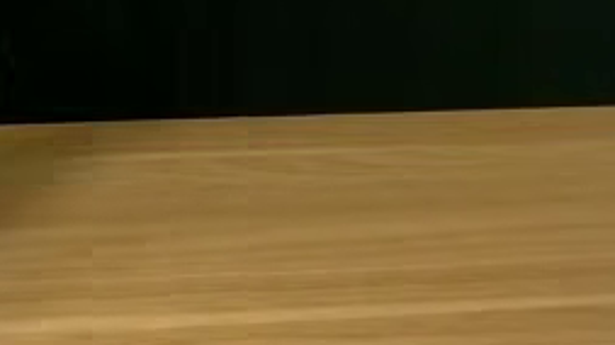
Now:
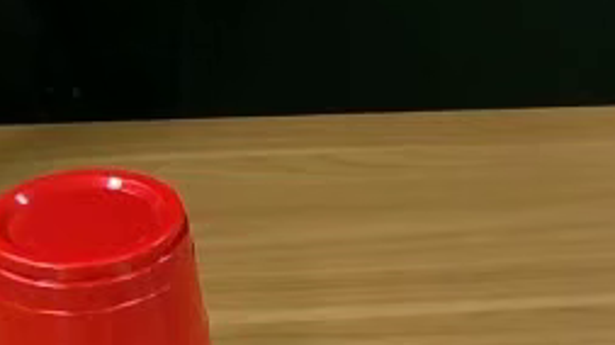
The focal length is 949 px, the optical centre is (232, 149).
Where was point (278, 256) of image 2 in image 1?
[278, 256]
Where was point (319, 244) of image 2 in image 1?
[320, 244]
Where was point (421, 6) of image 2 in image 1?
[422, 6]
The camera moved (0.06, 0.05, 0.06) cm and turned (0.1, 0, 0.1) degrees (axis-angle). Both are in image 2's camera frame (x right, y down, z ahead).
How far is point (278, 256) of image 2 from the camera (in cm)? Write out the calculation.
Same point in image 1: (278, 256)
Lens distortion: small
Without the rotation = (278, 256) rotated by (-0.1, 0, -0.1) degrees = (278, 258)
Parallax in y = 258 - 256 = 2 px, too small to triangulate
Estimated depth ≈ 48.1 cm
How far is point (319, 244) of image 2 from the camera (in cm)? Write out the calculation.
Same point in image 1: (320, 244)
Lens distortion: small
Without the rotation = (320, 244) rotated by (-0.1, 0, -0.1) degrees = (320, 246)
Parallax in y = 246 - 244 = 2 px, too small to triangulate
Estimated depth ≈ 49.4 cm
